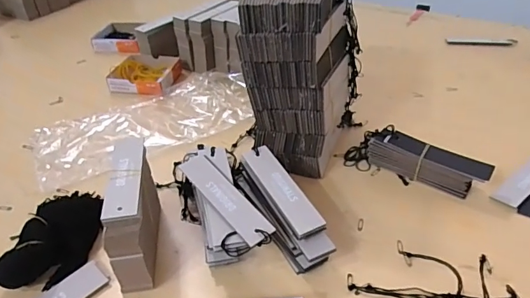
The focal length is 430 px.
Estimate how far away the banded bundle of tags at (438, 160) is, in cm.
54.3
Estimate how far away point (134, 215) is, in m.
0.441
